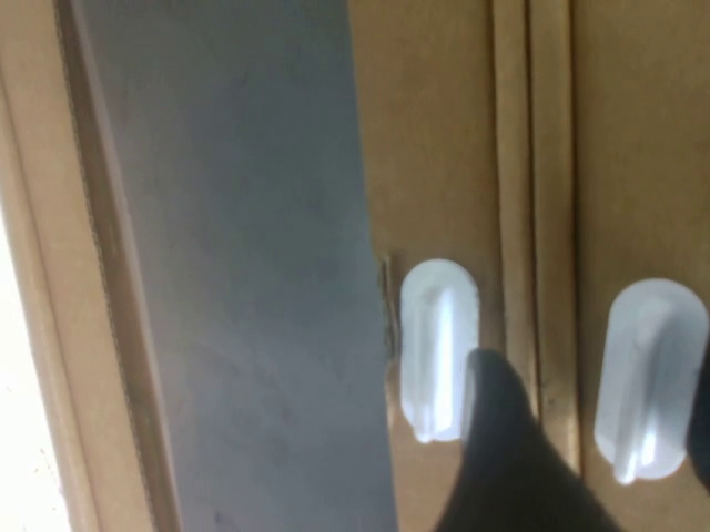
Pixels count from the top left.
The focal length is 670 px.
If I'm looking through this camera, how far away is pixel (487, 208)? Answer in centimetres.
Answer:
11.9
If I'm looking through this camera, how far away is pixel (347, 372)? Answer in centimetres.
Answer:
15.2
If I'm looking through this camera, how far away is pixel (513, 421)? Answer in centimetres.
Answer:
8.8
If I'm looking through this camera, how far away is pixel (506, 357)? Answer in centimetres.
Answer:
12.4
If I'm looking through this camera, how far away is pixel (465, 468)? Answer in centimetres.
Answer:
7.7
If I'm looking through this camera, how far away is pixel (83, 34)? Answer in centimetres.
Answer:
15.3
